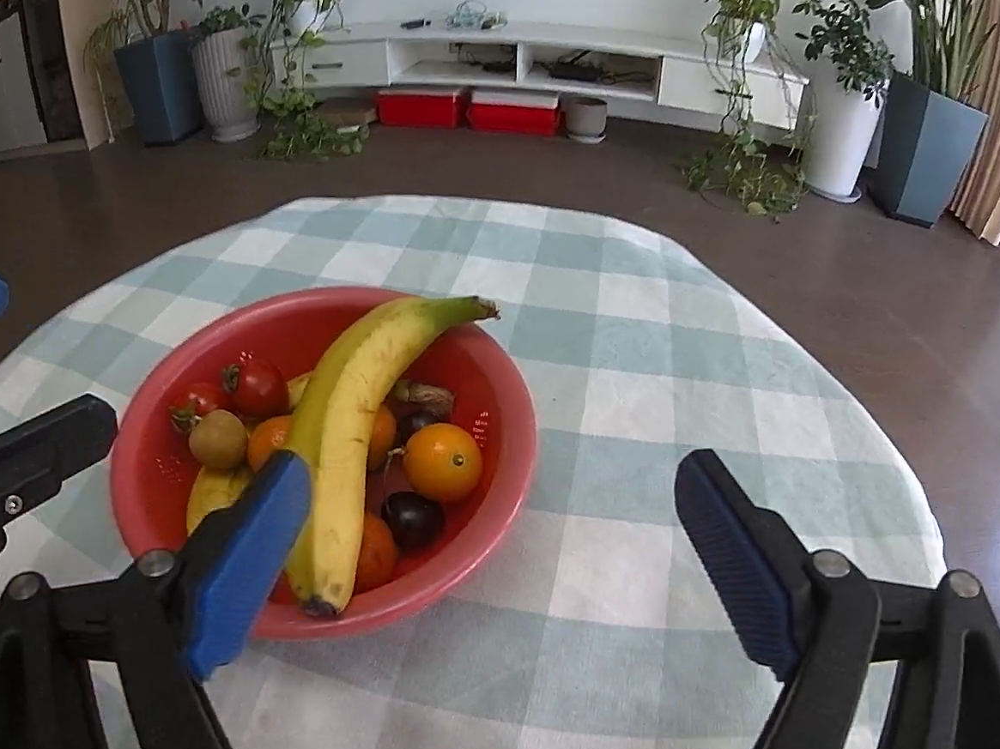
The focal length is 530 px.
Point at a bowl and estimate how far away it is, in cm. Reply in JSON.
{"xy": [291, 328], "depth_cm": 28.2}
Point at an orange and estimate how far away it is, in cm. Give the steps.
Position in the image: (444, 463)
Edge pixels: (442, 423), (442, 502)
Span in pixels = 502 − 423 = 79 px
Real span ≈ 3.5 cm
Depth = focal length × real span ÷ span in pixels = 530 × 3.5 ÷ 79 = 23.5 cm
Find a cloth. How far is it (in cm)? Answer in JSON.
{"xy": [582, 688], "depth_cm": 17.2}
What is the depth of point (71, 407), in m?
0.096
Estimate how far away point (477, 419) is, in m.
0.253
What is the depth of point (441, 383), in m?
0.275
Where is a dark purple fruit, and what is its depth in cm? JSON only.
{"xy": [415, 518], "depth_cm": 21.6}
